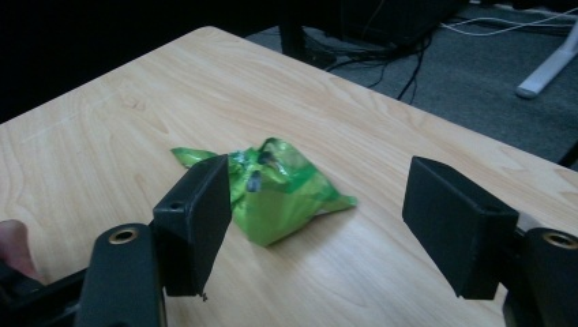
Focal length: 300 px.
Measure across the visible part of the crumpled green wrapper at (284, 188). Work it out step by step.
Actual size ~ 6.9 cm
Edge pixels: (263, 143), (302, 225)
Size in pixels = sqrt((302 - 263)**2 + (225 - 143)**2) = 91 px
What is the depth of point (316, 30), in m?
1.571
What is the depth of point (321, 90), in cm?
35.1
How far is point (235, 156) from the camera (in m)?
0.252
